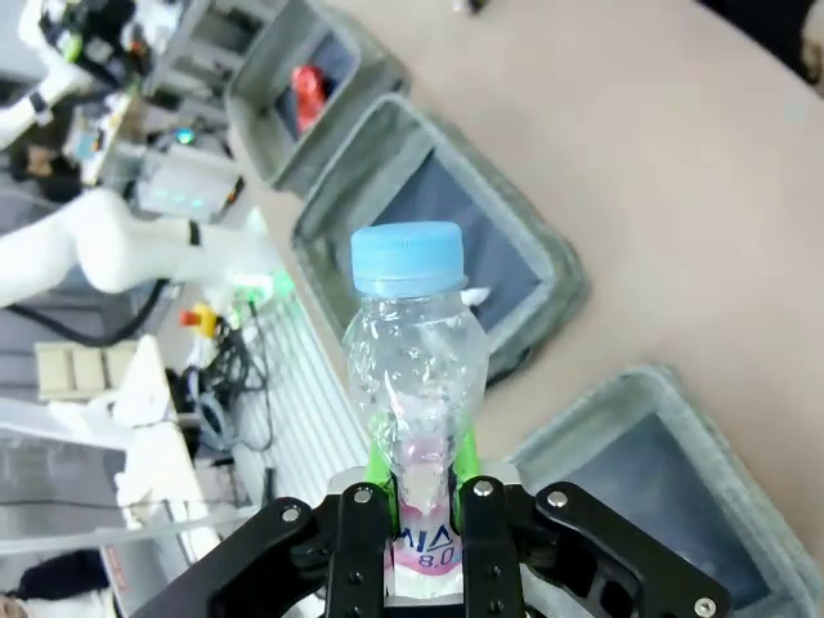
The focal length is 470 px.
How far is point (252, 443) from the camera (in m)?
0.93
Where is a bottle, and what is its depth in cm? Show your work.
Pixel: (416, 346)
Opposite edges: (362, 416), (481, 402)
Apparent size = √((481 − 362)² + (416 − 402)²) = 120 px
Physical size ≈ 3.1 cm
Distance = focal length × physical size / apparent size = 470 × 3.1 / 120 = 12.1 cm
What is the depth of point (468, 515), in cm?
10.0
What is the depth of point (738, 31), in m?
0.30
